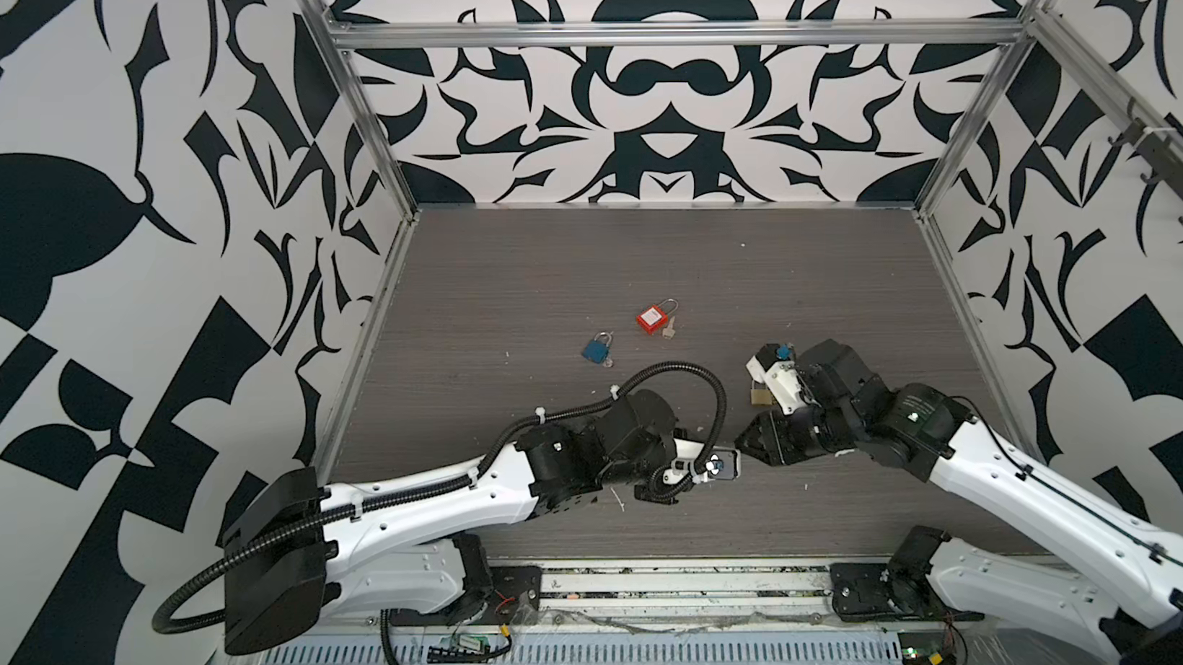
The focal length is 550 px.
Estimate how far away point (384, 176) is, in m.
1.179
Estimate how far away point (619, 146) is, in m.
1.171
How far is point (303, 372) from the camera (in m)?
0.903
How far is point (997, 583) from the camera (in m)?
0.590
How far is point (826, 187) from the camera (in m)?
1.272
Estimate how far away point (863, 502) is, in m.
0.851
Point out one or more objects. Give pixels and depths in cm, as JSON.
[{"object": "blue padlock", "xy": [596, 350], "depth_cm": 99.8}, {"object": "aluminium front rail", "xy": [573, 593], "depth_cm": 76.3}, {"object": "white cable duct", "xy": [871, 650], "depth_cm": 72.1}]
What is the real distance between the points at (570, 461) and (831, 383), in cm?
28.9
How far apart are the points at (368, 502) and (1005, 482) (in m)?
0.542
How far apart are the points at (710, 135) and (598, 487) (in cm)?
79.3
